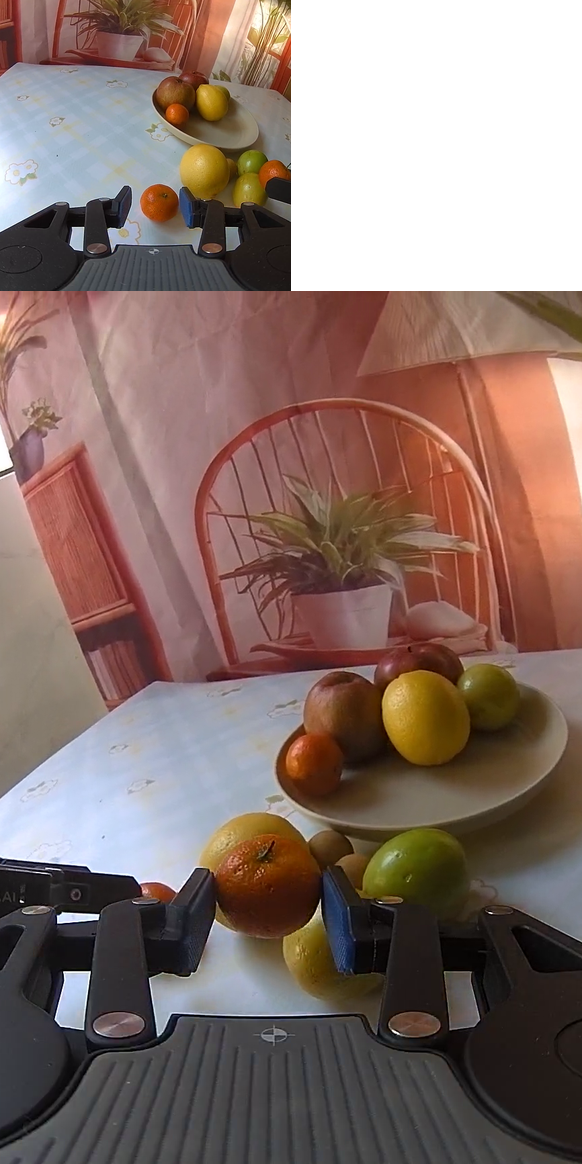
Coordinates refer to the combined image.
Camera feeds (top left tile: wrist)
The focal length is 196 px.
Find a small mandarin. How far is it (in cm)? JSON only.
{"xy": [176, 114], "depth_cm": 27.2}
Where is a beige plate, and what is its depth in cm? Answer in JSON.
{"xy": [223, 135], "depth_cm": 31.2}
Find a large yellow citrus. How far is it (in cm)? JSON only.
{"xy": [203, 170], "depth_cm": 19.0}
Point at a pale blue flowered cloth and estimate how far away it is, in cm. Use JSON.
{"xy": [54, 129], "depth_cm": 25.6}
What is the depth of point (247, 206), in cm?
9.0
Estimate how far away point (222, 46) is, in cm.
56.6
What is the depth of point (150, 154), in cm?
25.7
